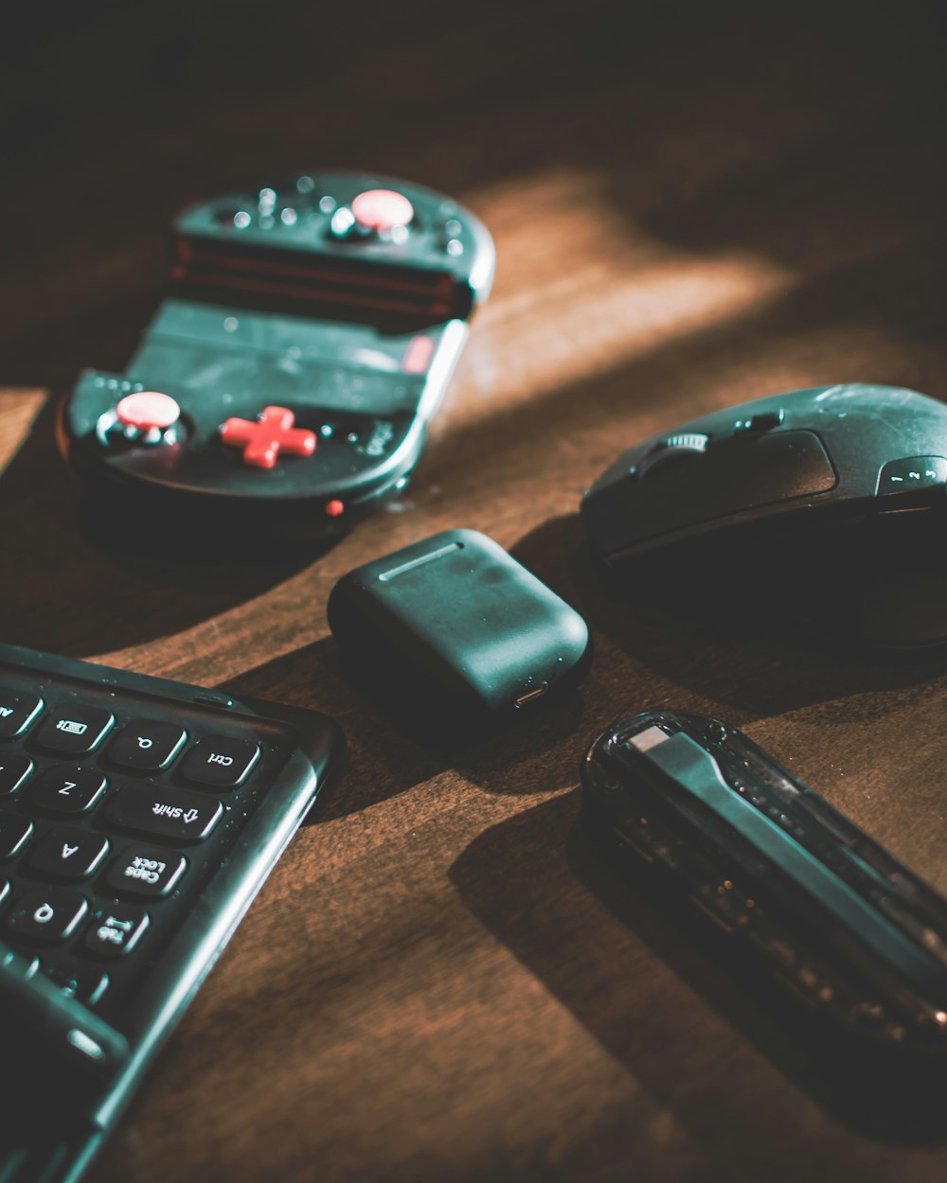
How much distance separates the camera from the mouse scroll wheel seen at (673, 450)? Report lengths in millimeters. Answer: 369 millimeters
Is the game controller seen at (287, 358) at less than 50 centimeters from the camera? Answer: yes
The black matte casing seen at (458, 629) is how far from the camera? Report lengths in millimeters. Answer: 339 millimeters
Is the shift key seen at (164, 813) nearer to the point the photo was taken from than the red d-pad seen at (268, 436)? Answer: yes
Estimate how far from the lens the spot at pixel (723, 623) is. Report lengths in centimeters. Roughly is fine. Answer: 37 centimeters
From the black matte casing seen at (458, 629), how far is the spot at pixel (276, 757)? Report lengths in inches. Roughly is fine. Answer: 2 inches
